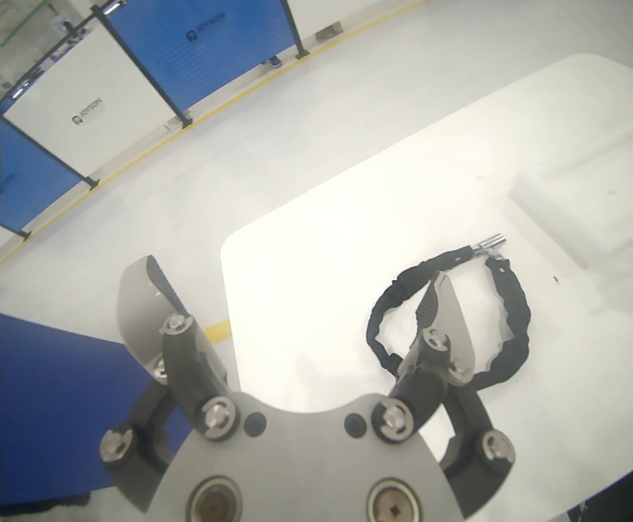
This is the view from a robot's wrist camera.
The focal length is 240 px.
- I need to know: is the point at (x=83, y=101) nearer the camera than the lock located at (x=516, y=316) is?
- no
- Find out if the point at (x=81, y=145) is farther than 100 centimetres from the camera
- yes
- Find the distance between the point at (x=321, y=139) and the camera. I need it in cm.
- Maybe 166.8 centimetres.
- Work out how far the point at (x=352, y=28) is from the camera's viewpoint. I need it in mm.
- About 2400 millimetres from the camera.
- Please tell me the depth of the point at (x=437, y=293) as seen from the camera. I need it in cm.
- 10.4 centimetres or so.
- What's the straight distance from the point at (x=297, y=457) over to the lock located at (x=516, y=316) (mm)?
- About 352 millimetres apart.
